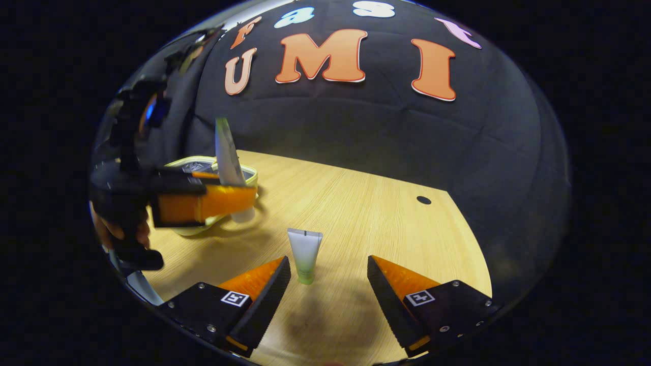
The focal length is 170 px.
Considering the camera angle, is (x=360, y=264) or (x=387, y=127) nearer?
(x=360, y=264)

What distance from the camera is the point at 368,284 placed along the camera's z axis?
21.1 centimetres

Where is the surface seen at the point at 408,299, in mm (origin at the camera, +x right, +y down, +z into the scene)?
(45, 71, 62)

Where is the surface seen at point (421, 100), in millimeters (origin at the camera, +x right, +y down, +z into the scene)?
(306, -326, 396)

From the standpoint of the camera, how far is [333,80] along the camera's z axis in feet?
1.491

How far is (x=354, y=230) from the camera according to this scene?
33.3cm

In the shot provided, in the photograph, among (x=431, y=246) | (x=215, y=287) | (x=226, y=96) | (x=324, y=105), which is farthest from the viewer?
(x=226, y=96)

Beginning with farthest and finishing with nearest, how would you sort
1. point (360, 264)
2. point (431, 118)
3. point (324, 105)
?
point (324, 105) > point (431, 118) > point (360, 264)

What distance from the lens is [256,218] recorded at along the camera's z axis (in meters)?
0.336

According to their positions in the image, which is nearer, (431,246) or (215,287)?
(215,287)

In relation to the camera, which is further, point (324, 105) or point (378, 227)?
point (324, 105)

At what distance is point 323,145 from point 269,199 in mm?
347

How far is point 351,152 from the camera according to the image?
2.016 feet

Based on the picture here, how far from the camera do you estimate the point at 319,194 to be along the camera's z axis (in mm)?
458

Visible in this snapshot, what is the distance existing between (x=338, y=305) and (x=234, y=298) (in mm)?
179

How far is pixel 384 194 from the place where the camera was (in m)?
0.484

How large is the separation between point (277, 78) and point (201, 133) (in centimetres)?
73.5

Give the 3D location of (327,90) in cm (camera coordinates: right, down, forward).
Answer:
(-0.4, -39.7, 48.7)

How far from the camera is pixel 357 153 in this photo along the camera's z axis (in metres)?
0.607

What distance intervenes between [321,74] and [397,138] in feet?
1.243

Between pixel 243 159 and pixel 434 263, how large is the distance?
81.0 cm

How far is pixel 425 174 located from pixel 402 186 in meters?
0.121

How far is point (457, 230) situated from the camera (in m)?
0.328
